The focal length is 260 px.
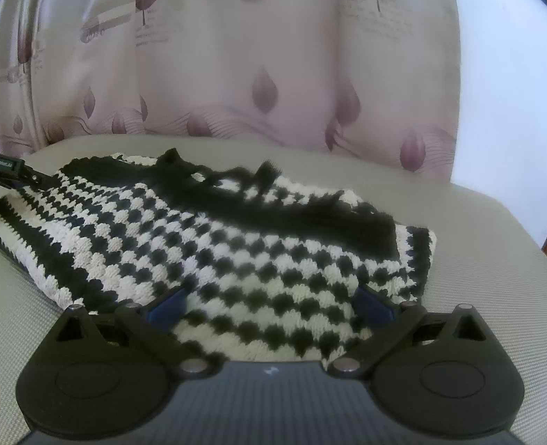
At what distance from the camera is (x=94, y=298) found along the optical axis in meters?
0.130

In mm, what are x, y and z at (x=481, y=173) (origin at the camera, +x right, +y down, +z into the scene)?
(433, -102, 404)

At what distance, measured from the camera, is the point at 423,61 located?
1.083 feet

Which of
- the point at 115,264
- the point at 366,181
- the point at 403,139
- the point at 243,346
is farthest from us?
the point at 403,139

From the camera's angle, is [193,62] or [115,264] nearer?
[115,264]

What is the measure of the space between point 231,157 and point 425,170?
0.368 metres

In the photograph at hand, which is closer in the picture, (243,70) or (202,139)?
(243,70)

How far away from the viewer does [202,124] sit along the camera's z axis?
0.511 m

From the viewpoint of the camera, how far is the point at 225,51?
42.2 cm

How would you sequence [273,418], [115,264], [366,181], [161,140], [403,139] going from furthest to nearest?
[161,140] > [403,139] > [366,181] > [115,264] > [273,418]

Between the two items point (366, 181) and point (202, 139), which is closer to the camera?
point (366, 181)

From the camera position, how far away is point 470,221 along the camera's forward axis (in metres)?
0.291

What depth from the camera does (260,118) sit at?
488mm

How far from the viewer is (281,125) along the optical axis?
19.11 inches

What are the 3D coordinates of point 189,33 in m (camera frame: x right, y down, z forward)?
(-0.165, -0.375, 0.395)

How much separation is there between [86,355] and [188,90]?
0.538 metres

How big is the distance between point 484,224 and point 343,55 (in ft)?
1.157

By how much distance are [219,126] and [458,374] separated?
546mm

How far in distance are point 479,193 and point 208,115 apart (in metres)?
0.586

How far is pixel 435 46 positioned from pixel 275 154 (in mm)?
362

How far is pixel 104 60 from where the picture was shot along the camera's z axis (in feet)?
1.535

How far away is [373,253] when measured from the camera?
0.176m

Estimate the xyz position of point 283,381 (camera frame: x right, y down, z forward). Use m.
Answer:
(0.002, 0.038, 0.053)
